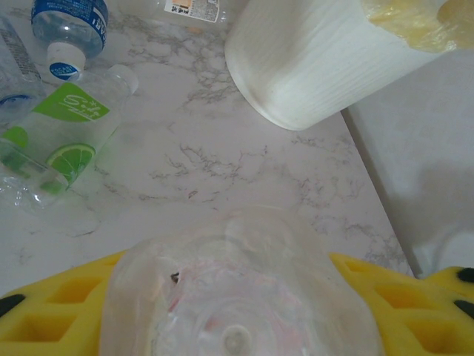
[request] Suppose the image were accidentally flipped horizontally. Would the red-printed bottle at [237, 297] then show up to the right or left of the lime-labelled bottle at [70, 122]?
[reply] Left.
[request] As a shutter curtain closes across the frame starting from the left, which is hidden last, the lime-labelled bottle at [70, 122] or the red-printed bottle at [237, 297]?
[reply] The red-printed bottle.
